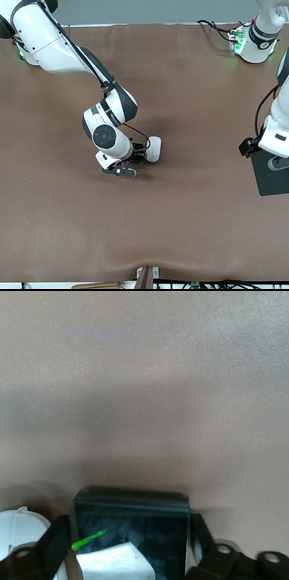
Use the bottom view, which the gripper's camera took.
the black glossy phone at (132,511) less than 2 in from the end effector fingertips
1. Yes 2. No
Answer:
1. Yes
